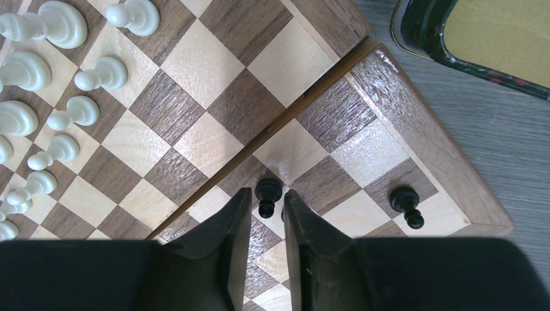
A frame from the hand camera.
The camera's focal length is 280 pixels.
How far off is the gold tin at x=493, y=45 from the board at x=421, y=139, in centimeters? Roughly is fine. 6
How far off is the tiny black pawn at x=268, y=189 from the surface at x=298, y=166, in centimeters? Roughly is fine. 2
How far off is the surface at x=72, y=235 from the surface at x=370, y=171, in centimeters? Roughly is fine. 20
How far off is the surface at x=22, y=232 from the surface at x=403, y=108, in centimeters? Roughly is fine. 26
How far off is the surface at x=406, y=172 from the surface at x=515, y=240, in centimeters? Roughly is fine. 12
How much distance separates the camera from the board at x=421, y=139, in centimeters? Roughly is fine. 14
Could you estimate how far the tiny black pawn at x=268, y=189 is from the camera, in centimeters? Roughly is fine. 16
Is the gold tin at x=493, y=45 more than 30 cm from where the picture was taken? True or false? false
